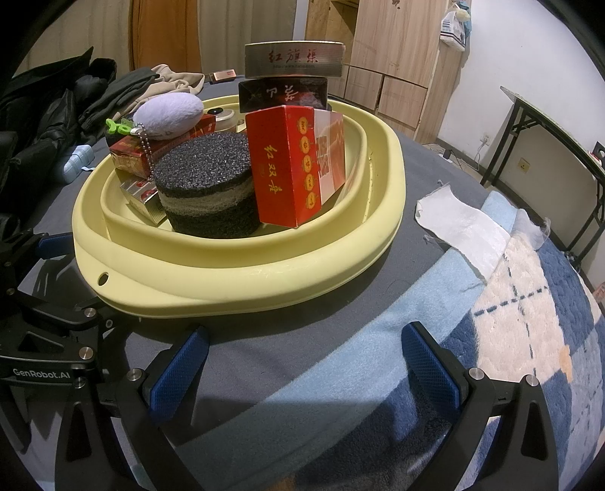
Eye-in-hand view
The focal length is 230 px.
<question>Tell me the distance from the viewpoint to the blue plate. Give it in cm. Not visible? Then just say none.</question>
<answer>none</answer>
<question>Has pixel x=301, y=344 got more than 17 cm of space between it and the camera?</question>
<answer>No.</answer>
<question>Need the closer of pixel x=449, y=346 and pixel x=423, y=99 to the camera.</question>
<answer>Pixel x=449, y=346.</answer>
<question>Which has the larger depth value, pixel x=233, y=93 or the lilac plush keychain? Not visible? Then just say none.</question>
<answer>Pixel x=233, y=93.</answer>
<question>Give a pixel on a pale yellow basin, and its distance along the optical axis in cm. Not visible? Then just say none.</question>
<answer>x=235, y=280, 8.2 cm</answer>
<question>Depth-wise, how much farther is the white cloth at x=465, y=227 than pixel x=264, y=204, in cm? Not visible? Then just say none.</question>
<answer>Around 3.4 cm.</answer>
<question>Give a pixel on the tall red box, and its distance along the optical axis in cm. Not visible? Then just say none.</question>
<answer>x=291, y=166, 9.0 cm</answer>
